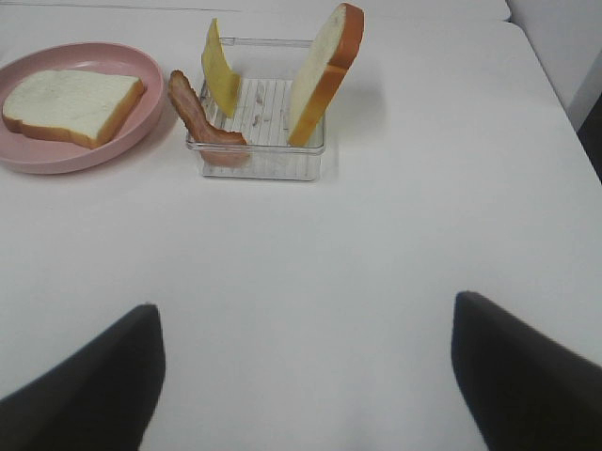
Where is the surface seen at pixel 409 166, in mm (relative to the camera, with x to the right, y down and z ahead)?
(113, -44, 491)

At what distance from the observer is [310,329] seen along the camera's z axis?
373mm

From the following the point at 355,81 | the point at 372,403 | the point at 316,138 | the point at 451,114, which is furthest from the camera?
the point at 355,81

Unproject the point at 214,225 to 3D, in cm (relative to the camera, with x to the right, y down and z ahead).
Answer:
(-8.1, 1.6, 44.0)

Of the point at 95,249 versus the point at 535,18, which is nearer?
the point at 95,249

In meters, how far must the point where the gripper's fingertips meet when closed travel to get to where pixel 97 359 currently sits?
0.05

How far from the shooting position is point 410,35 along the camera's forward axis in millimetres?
653

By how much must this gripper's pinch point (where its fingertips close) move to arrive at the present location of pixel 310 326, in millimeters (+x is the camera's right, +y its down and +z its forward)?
(7, 63, 254)

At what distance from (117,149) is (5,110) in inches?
5.56

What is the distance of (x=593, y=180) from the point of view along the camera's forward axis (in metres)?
0.48

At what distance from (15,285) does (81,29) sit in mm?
408

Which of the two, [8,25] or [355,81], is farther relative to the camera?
[8,25]

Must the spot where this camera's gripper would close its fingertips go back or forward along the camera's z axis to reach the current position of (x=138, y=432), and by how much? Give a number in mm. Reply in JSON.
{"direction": "back", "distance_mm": 18}

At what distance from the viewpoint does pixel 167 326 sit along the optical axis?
0.37 m

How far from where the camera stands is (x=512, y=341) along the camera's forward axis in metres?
0.09

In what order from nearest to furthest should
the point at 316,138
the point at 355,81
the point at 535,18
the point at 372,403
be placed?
1. the point at 372,403
2. the point at 316,138
3. the point at 355,81
4. the point at 535,18

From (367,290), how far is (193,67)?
0.38 meters

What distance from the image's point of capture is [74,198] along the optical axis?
1.507 feet

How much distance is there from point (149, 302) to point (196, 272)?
4.4 cm

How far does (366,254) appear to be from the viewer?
1.376 ft

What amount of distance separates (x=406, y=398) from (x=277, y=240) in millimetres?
171

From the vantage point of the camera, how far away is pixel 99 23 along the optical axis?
664 millimetres

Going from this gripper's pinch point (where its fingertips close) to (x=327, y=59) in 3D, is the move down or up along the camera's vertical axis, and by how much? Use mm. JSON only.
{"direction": "up", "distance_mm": 169}

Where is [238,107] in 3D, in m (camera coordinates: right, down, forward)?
(-0.074, -0.119, 0.552)

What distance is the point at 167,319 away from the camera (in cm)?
37.8

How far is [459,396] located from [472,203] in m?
0.19

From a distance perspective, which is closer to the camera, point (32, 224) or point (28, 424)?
point (28, 424)
